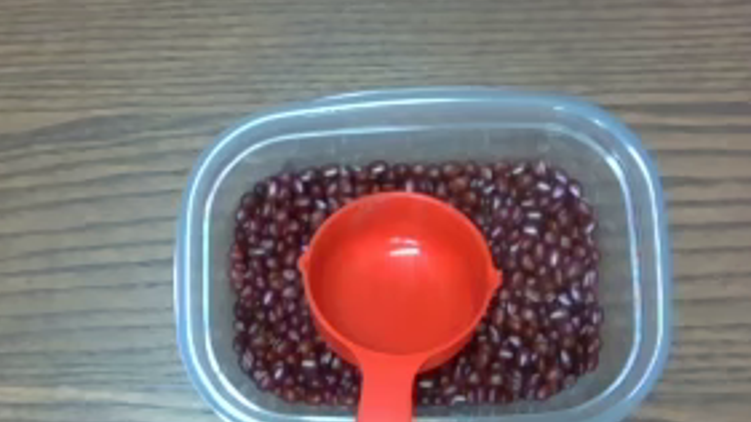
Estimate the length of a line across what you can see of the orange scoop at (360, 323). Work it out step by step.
Actual size ≈ 5.3 cm
Edge pixels: (308, 300), (445, 362)
Size in pixels = sqrt((445 - 308)^2 + (362 - 300)^2) = 150 px
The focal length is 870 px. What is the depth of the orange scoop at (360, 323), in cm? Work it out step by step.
Depth = focal length * actual size / size in pixels = 870 * 5.3 / 150 = 30.7 cm
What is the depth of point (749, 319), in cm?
33.9
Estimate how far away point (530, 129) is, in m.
0.291
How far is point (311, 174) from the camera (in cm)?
32.7
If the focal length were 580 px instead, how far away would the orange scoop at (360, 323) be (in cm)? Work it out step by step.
Depth = focal length * actual size / size in pixels = 580 * 5.3 / 150 = 20.5 cm
